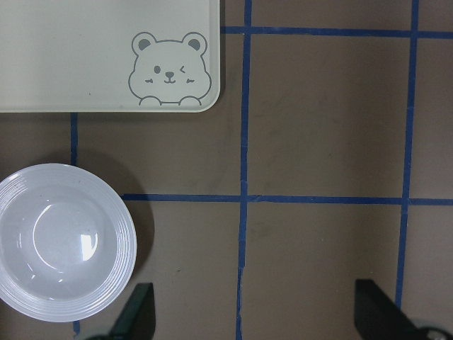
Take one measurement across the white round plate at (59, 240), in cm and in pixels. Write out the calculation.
Physical span ≈ 22.3 cm
Edge pixels: (68, 165), (68, 321)
Span in the image = 321 − 165 = 156 px
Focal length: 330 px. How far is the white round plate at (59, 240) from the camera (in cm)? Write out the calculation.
Depth = focal length × physical span / span in the image = 330 × 22.3 / 156 = 47.2 cm
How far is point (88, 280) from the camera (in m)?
0.47
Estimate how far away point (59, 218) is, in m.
0.47
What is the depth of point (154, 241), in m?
0.48
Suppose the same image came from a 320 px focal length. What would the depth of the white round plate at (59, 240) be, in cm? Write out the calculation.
Depth = focal length × physical span / span in the image = 320 × 22.3 / 156 = 45.7 cm
